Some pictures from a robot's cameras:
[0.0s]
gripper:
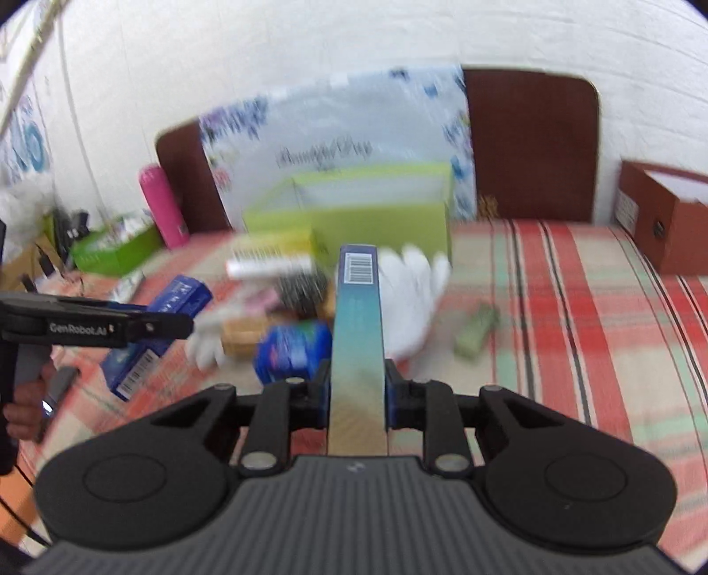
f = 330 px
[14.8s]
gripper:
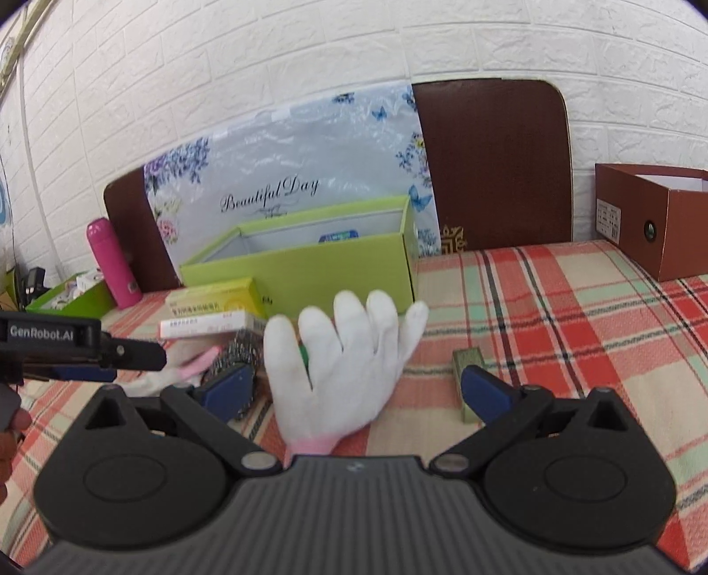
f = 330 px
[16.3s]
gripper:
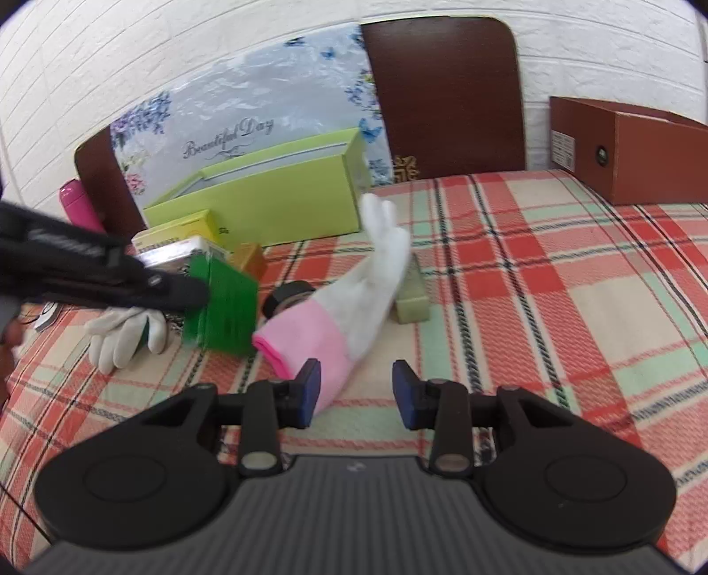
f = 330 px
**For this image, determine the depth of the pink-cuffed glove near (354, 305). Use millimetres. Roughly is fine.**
200 mm

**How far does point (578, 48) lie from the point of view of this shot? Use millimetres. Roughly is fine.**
320 mm

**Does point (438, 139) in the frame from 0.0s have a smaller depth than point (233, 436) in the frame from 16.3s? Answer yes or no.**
no

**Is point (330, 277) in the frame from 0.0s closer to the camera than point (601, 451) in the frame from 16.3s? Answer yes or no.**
no

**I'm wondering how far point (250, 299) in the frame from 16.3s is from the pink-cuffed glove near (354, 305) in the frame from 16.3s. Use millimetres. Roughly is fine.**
80 mm

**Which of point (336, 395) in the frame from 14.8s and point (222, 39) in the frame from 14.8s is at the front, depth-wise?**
point (336, 395) in the frame from 14.8s

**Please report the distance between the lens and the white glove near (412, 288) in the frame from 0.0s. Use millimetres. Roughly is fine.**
296 mm

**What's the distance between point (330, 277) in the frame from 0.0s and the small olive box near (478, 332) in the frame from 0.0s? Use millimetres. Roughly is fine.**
230 mm

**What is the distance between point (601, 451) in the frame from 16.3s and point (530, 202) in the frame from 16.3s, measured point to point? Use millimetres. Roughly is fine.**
348 mm

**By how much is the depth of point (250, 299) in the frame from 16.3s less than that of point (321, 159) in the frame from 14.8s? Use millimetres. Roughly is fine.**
212 mm

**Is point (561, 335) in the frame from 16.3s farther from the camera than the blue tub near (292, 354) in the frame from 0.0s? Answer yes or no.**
no

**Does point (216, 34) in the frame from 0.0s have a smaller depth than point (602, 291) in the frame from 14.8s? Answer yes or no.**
no

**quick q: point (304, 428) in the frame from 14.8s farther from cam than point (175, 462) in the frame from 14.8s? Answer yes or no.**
yes

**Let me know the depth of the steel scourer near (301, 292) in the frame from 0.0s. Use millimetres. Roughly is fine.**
329 mm

